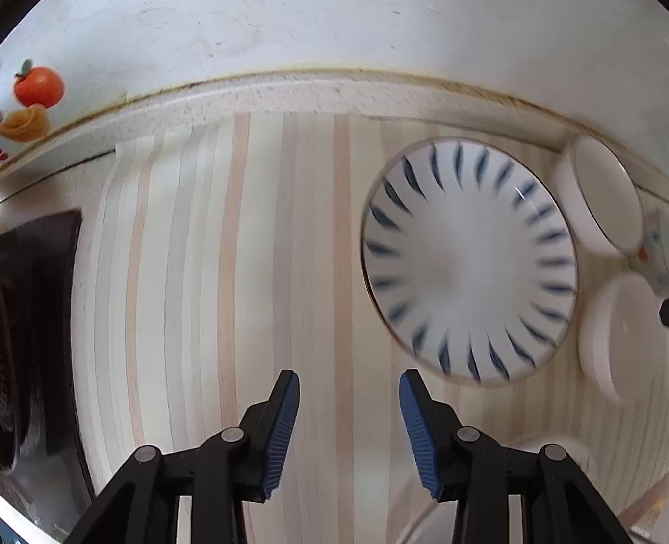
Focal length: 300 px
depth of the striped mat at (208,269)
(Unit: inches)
9.1 in
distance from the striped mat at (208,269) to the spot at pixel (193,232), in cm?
3.6 cm
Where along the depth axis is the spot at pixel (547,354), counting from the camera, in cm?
20.8 cm
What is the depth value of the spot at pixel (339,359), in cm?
21.5 cm
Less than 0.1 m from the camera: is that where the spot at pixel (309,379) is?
no
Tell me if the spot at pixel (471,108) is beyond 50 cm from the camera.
no
